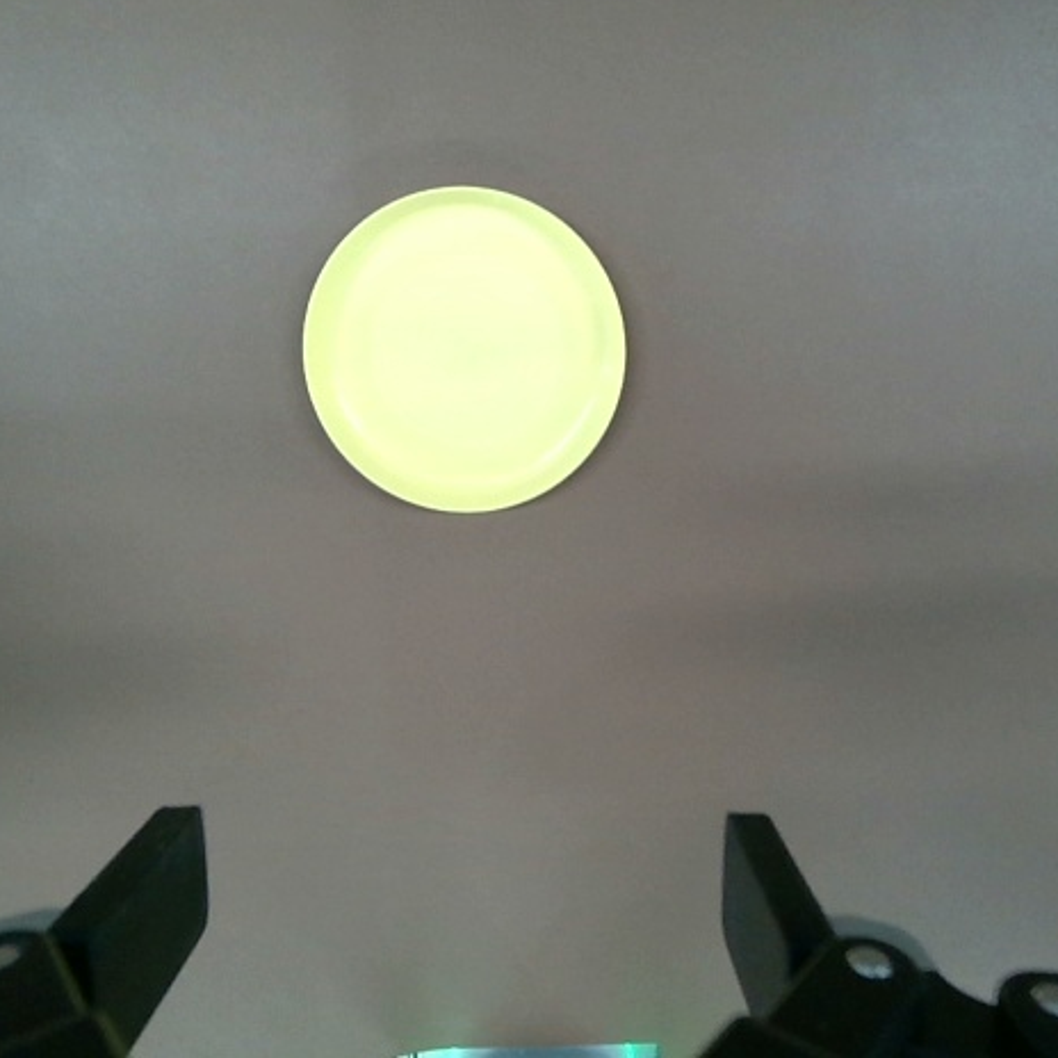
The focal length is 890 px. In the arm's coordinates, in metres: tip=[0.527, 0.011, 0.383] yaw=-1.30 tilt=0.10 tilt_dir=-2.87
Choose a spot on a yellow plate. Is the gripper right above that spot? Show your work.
Yellow plate: pixel (464, 327)
Where the gripper would land: (507, 477)
Error right in the image: about -0.025 m
Error up in the image: about 0.091 m
Image right, in the arm's axes = (cos(yaw), sin(yaw)) = (cos(-1.30), sin(-1.30)) = (0.267, -0.964)
Image up, in the arm's axes = (-sin(yaw), cos(yaw)) = (0.964, 0.267)
Move = error right * image right + error up * image up = -0.025 * (0.267, -0.964) + 0.091 * (0.964, 0.267) = (0.081, 0.048) m
New position = tip + move = (0.527, 0.011) + (0.081, 0.048) = (0.608, 0.059) m
Distance to move = sqrt(0.081^2 + 0.048^2) = 0.094 m
Lined up (within 0.02 m)? 0.094 >= 0.02, so no
